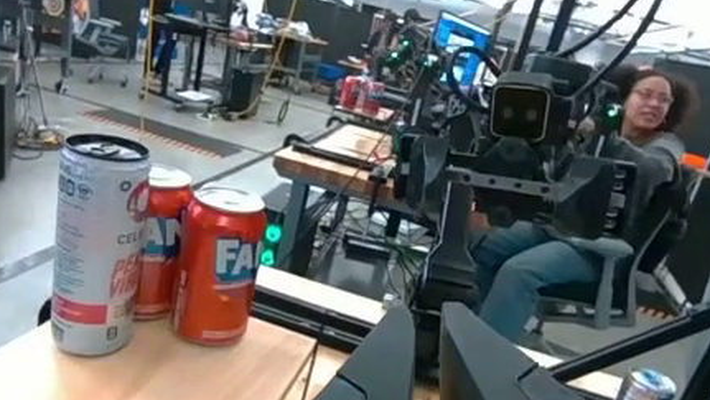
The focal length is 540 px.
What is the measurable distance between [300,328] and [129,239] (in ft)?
1.406

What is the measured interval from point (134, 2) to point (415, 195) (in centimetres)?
576.7

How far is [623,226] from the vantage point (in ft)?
1.278

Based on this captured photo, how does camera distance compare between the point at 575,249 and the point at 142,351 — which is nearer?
the point at 142,351

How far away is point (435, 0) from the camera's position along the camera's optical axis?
5.023 metres

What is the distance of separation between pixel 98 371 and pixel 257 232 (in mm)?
152

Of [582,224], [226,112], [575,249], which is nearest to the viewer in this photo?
[582,224]

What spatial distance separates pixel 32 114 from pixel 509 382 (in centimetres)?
450.8

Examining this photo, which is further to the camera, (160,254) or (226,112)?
(226,112)

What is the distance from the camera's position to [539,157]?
417 mm

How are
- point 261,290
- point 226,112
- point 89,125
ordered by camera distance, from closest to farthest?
point 261,290
point 89,125
point 226,112

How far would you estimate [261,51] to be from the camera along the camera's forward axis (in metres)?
5.646

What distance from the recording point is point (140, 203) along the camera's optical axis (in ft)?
1.249

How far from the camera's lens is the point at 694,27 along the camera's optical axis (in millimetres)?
4254

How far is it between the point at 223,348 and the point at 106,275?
11.6 centimetres

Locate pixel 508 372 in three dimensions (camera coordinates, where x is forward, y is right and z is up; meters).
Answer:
(0.073, 0.021, -0.024)

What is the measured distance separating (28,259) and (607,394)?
2.421 meters

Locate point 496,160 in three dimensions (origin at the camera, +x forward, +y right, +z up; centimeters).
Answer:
(42.3, 11.2, 3.0)

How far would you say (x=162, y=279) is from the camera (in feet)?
1.423

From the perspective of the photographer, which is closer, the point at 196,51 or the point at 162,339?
the point at 162,339

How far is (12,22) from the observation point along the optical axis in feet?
12.925

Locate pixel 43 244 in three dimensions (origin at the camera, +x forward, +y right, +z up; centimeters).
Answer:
(251.3, -146.5, -21.2)

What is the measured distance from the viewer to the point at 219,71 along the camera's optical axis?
18.897 ft
